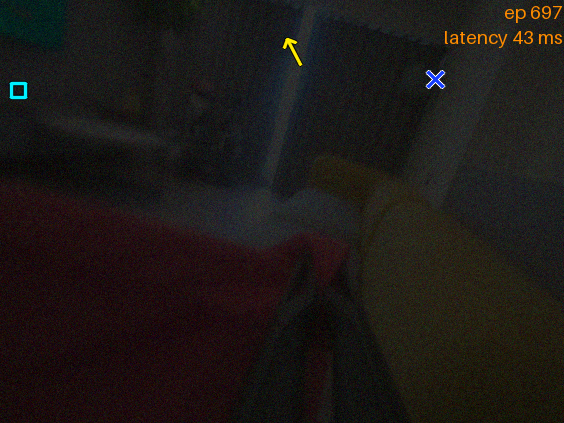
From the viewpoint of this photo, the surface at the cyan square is 2.3 m away.
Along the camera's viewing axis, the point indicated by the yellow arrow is 3.4 m out.
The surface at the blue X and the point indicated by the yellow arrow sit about 1.7 m from each other.
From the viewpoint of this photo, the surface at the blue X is 2.9 m away.
